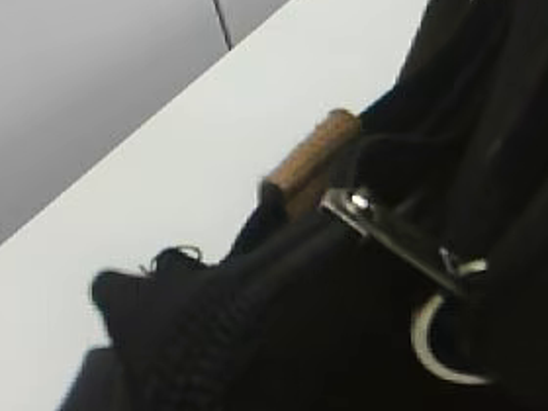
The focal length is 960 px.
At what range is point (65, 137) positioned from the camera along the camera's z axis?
0.695 m

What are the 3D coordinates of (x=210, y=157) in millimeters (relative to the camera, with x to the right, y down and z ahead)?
(-35, -27, 536)

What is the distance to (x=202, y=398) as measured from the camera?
0.102m

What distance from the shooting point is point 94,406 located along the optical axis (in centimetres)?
9.9

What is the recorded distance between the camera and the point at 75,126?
69.8 cm

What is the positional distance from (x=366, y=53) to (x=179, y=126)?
0.389 feet

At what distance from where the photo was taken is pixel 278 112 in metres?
0.553

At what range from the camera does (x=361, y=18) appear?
608 mm

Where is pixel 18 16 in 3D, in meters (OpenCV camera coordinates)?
(-0.172, -0.128, 0.631)

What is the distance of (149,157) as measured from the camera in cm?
55.0

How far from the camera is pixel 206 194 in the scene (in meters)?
0.509

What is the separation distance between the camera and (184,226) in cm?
49.3

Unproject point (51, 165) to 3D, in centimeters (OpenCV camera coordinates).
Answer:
(-16.3, -2.9, 69.4)
